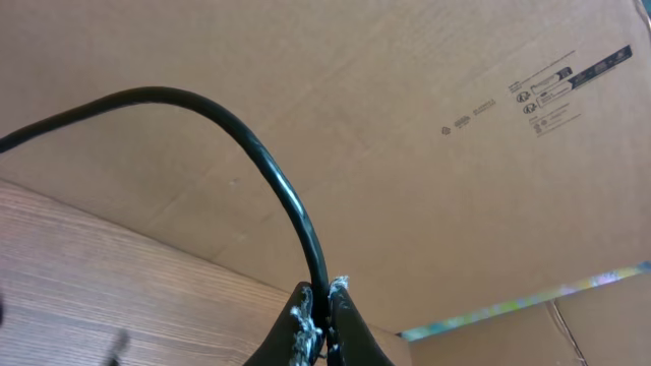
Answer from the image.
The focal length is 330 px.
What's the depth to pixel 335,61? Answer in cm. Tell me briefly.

38.7 cm, roughly.

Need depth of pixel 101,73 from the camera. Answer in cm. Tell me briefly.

Its depth is about 38.4 cm.

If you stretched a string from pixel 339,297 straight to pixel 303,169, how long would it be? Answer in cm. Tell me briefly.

They're about 43.3 cm apart.

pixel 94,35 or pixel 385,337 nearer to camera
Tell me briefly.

Pixel 94,35 sits closer.

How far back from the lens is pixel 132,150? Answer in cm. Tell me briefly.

Maybe 46.9 cm.

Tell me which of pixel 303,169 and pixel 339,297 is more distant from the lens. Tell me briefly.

The more distant is pixel 303,169.

